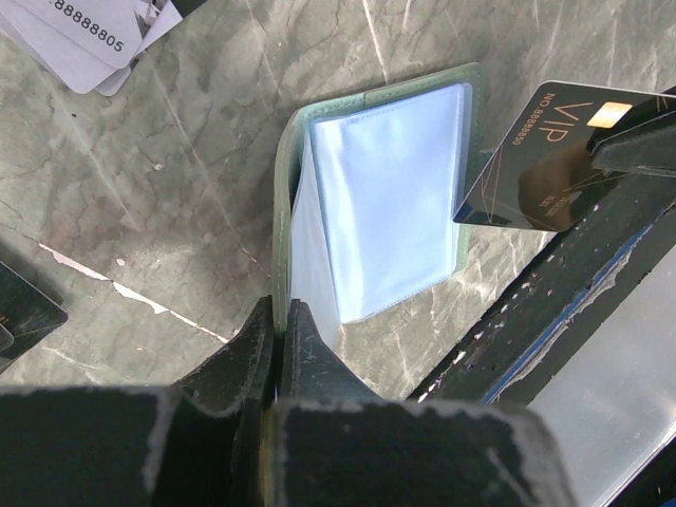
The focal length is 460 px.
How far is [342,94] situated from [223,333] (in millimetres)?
107

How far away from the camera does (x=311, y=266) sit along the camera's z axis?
6.57 inches

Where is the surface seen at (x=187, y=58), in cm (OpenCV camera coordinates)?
(-4.6, -6.0, 13.7)

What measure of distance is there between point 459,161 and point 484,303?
0.369ft

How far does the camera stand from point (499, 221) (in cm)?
20.1

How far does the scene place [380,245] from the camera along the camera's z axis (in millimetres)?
195

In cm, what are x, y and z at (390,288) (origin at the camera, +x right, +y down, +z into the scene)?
(2.3, 1.6, 20.9)

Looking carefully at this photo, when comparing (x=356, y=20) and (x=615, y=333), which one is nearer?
(x=356, y=20)

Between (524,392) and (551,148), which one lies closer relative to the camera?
(551,148)

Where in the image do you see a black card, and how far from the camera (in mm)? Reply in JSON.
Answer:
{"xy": [544, 158], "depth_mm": 172}

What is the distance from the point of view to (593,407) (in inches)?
17.46

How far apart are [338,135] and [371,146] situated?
0.01 m

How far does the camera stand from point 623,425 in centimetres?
52.3

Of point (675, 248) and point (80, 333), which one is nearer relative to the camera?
point (80, 333)

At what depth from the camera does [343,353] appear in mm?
235

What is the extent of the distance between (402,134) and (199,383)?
12.8 cm

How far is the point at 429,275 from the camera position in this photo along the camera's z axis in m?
0.22

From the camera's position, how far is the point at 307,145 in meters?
0.16
